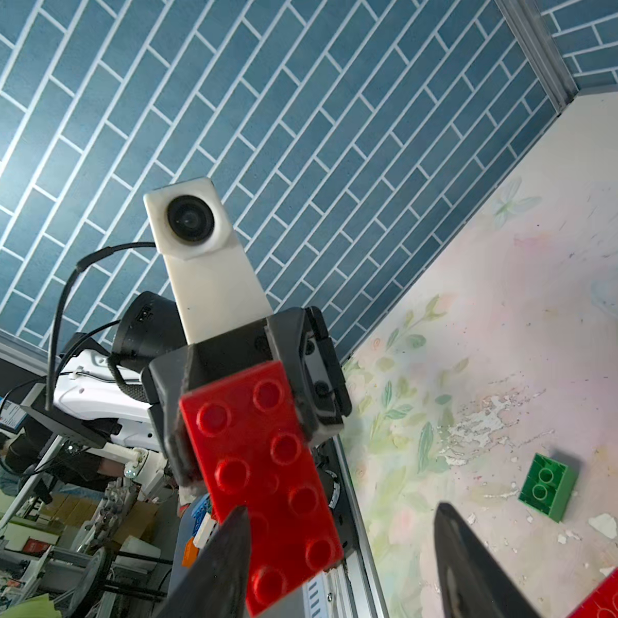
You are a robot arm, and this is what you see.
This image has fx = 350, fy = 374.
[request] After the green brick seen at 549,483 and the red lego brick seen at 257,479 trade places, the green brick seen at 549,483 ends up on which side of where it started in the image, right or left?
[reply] left
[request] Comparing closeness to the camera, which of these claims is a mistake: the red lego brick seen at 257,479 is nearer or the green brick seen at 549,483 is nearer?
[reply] the green brick is nearer
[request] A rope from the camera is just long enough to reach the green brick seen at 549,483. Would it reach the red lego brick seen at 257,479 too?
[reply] yes
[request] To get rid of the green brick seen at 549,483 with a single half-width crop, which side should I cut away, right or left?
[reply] right
